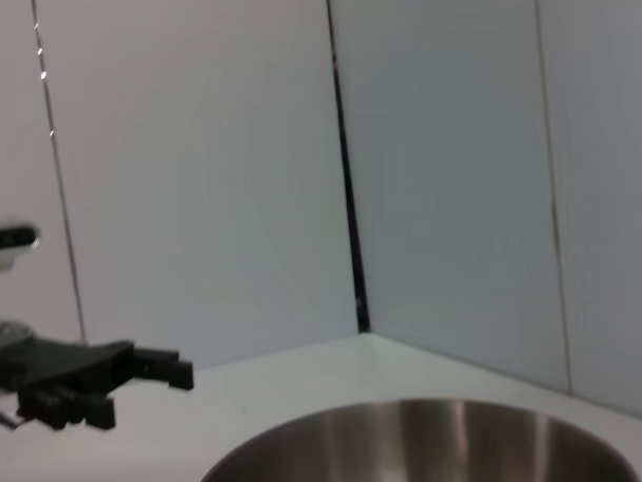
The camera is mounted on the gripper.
From the camera, the point at (296, 235) is more distant than the point at (588, 167) by 37.3 cm.
From the camera, the point at (68, 177) is more distant than the point at (549, 427) by 43.6 cm.
From the camera, the point at (317, 261) is more distant than the point at (493, 23) by 31.8 cm.
In this image, the depth of the point at (14, 103) is roughly 78.3 cm.
Measured in 3D, the distance from the point at (317, 261) to the point at (14, 103) is 46.5 cm.
As the crow flies, the point at (68, 177) to the point at (549, 427) is 65.6 cm.
Measured in 3D, the distance from the point at (296, 235) to the point at (493, 23) is 42.9 cm.
